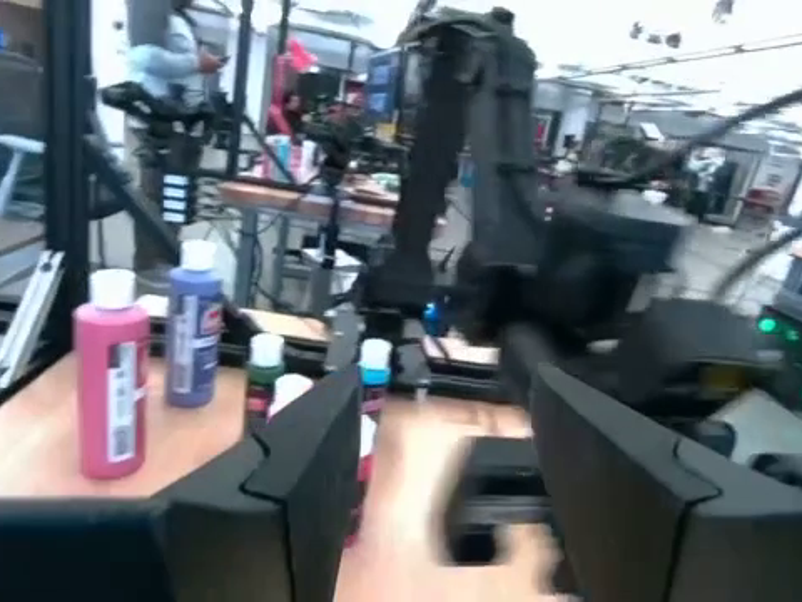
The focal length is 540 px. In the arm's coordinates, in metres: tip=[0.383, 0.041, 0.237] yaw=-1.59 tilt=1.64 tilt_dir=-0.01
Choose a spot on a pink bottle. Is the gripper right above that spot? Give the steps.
Pink bottle: pixel (112, 333)
Where the gripper would land: below the image
Offset right in the image ~ -0.202 m
Offset up in the image ~ 0.266 m
Image right, in the arm's axes = (cos(yaw), sin(yaw)) = (cos(-1.59), sin(-1.59)) = (-0.019, -1.000)
Image up, in the arm's axes = (-sin(yaw), cos(yaw)) = (1.000, -0.019)
Move = offset right * image right + offset up * image up = -0.202 * (-0.019, -1.000) + 0.266 * (1.000, -0.019) = (0.270, 0.197) m
Target = tip + move = (0.383, 0.041) + (0.270, 0.197) = (0.653, 0.238) m
Length of the move = sqrt(0.270**2 + 0.197**2) = 0.334 m
Lined up (within 0.02 m)? 0.334 >= 0.02, so no
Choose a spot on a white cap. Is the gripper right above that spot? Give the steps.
White cap: pixel (109, 281)
Where the gripper would land: below the image
Offset right in the image ~ -0.213 m
Offset up in the image ~ 0.282 m
Image right, in the arm's axes = (cos(yaw), sin(yaw)) = (cos(-1.59), sin(-1.59)) = (-0.019, -1.000)
Image up, in the arm's axes = (-sin(yaw), cos(yaw)) = (1.000, -0.019)
Move = offset right * image right + offset up * image up = -0.213 * (-0.019, -1.000) + 0.282 * (1.000, -0.019) = (0.286, 0.208) m
Target = tip + move = (0.383, 0.041) + (0.286, 0.208) = (0.669, 0.249) m
Length of the move = sqrt(0.286**2 + 0.208**2) = 0.354 m
Lined up (within 0.02 m)? 0.354 >= 0.02, so no
